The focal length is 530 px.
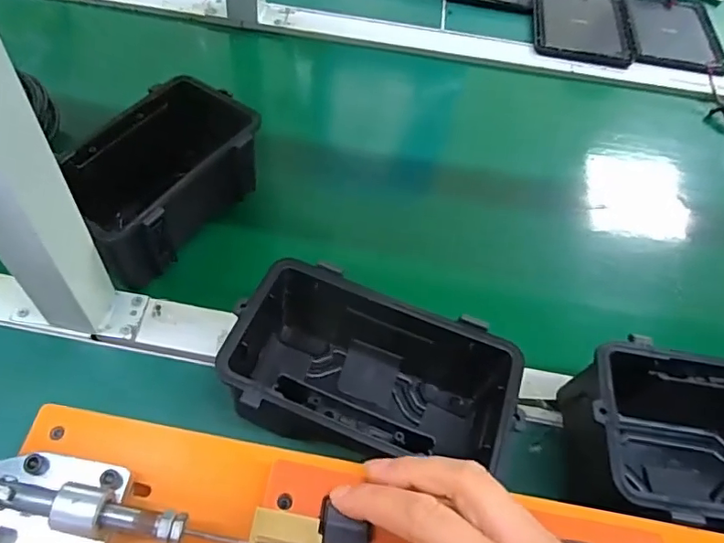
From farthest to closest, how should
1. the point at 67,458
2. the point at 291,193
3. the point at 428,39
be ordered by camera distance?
the point at 291,193, the point at 428,39, the point at 67,458

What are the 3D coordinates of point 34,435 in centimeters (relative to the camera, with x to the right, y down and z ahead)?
(-18.1, 9.1, 27.5)

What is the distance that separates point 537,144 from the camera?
5.056 ft

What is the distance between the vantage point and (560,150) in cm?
151.8

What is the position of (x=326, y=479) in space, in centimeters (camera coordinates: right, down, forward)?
(-1.8, 10.3, 25.9)

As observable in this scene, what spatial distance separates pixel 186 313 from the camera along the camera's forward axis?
0.41 metres

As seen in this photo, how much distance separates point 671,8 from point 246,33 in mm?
574

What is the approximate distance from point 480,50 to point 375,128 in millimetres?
889

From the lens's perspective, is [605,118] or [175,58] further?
[605,118]

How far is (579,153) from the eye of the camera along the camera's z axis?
4.919 ft

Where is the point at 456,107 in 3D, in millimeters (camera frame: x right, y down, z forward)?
(272, -477, 1561)

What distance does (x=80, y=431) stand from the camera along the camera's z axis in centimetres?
28.3

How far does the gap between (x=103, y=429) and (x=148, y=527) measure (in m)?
0.08

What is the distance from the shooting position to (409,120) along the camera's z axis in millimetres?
1547

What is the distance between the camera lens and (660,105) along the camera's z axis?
1193 millimetres

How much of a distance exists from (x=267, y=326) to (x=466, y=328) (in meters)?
0.14

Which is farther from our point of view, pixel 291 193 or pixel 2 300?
pixel 291 193

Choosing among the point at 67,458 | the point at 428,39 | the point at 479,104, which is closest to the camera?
the point at 67,458

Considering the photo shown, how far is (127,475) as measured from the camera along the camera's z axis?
0.26m

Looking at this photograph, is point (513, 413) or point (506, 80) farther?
point (506, 80)

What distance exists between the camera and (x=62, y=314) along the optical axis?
0.37 metres

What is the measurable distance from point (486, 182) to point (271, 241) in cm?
96.6

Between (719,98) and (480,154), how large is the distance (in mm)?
986
